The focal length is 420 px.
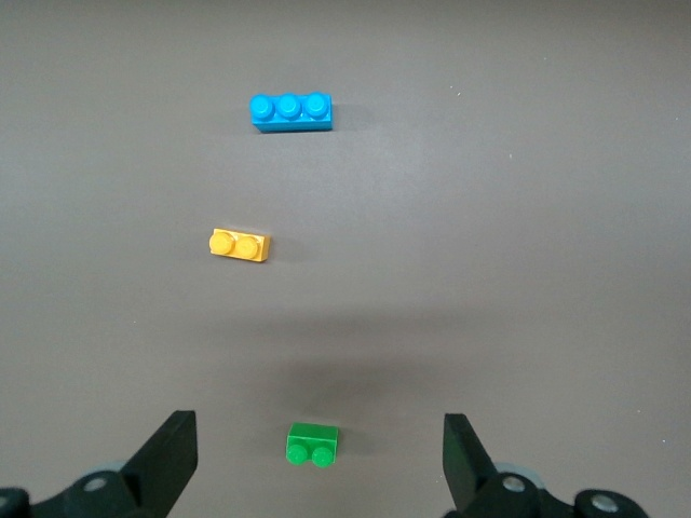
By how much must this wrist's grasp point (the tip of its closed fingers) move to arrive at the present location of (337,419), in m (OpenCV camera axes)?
(-0.005, 0.147, 0.398)

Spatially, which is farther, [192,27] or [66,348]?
[66,348]

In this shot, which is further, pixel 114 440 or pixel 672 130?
pixel 114 440

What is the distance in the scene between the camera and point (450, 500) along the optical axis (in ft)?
1.873

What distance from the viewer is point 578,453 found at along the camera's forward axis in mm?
562

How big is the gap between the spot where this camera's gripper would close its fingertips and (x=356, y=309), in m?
0.385

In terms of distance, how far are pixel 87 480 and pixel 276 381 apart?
18.43 inches

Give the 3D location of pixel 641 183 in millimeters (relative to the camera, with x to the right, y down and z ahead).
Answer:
(374, -102, 529)

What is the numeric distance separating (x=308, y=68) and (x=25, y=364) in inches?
21.48

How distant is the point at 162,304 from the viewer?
1.812ft

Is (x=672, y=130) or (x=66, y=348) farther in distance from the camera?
(x=66, y=348)

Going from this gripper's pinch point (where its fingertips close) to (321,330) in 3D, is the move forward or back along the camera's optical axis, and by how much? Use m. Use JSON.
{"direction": "forward", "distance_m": 0.388}

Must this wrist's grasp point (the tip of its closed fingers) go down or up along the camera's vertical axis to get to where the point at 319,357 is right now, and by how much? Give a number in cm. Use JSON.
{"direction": "down", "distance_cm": 6.2}

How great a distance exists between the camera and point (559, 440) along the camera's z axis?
0.561 metres

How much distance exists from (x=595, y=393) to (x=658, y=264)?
187 mm

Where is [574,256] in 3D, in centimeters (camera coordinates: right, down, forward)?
(29.3, -1.0, 53.8)

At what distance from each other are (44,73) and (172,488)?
60.5 centimetres

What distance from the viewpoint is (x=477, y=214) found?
53.6 cm

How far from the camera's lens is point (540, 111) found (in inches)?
20.62

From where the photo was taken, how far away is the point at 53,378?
1.849 ft

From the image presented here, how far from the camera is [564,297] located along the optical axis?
1.782ft

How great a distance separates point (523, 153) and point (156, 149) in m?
0.469

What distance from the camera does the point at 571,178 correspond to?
53.0 centimetres

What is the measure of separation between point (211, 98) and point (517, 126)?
1.280 feet

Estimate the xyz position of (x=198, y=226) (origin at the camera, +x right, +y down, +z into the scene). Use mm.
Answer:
(-196, -49, 543)
